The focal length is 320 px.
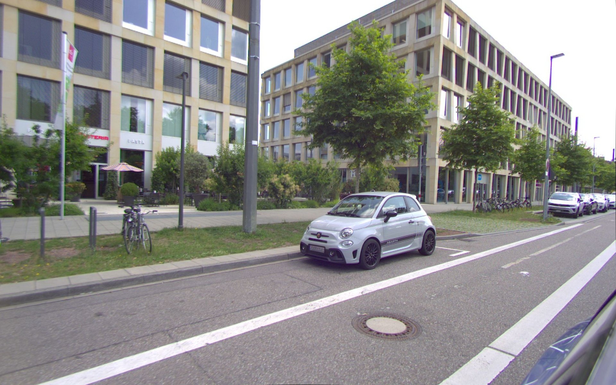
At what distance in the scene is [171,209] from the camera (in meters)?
15.2

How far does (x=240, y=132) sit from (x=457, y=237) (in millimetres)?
22386

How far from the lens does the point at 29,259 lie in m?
6.15

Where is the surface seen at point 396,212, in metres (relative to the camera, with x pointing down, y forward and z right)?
(0.47, 6.60, 1.91)

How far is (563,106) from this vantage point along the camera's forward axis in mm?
61157

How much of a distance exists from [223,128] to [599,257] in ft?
81.9

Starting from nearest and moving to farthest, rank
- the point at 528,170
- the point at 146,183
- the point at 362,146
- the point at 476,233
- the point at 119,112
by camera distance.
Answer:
the point at 476,233 < the point at 362,146 < the point at 119,112 < the point at 146,183 < the point at 528,170

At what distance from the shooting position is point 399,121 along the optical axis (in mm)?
12270

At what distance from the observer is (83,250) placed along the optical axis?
6862 millimetres

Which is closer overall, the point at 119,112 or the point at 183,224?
the point at 183,224

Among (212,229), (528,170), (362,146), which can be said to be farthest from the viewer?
(528,170)

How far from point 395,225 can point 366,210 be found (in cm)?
68

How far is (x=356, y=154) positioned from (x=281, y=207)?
7.00 metres

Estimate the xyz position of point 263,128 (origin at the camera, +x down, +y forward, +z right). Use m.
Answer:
(-9.57, 52.76, -6.63)

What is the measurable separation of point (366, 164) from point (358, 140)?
7.40 ft

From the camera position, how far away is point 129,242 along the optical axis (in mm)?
7035

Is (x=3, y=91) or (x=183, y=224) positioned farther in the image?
(x=3, y=91)

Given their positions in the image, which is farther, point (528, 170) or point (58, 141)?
point (528, 170)

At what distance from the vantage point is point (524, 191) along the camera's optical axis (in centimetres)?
4726

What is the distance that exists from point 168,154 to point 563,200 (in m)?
25.3

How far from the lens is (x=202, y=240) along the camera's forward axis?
28.7ft

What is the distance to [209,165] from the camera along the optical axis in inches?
685

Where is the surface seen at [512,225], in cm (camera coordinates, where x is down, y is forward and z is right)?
(158, 1427, 933)
